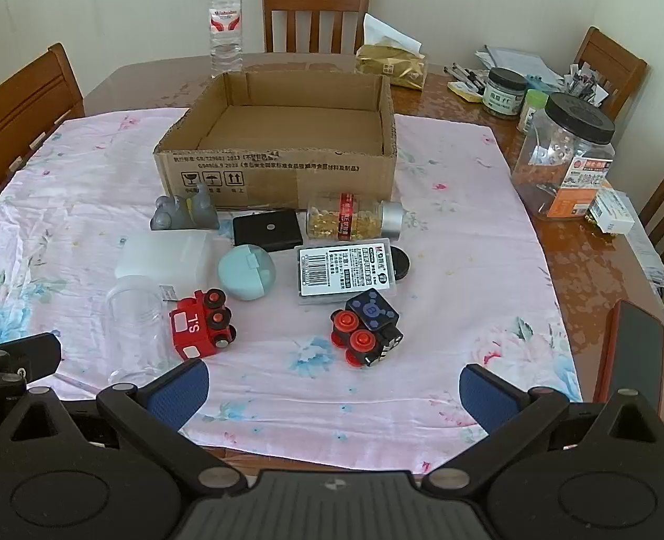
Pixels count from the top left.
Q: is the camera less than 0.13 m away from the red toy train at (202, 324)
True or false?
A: false
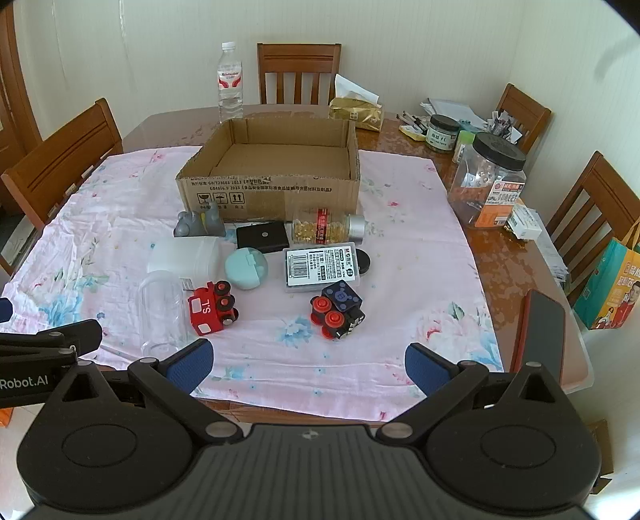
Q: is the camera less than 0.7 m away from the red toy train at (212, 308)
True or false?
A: true
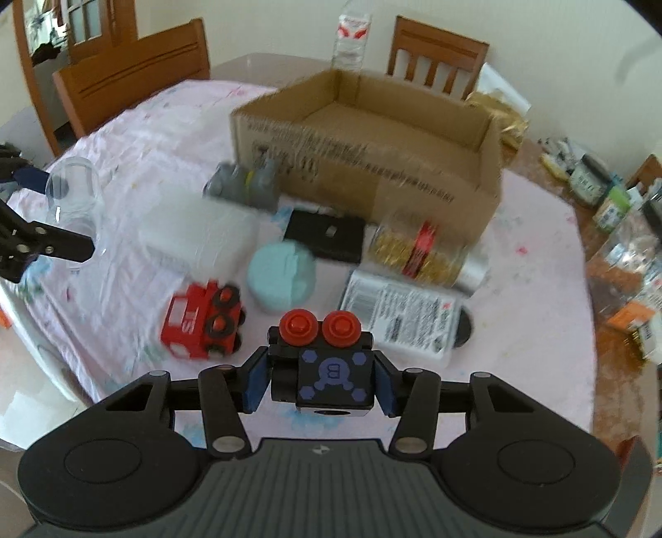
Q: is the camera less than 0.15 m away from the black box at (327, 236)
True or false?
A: false
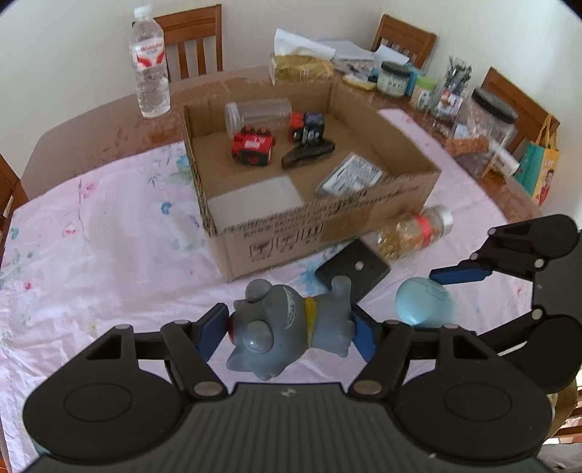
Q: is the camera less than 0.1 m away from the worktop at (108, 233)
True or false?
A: false
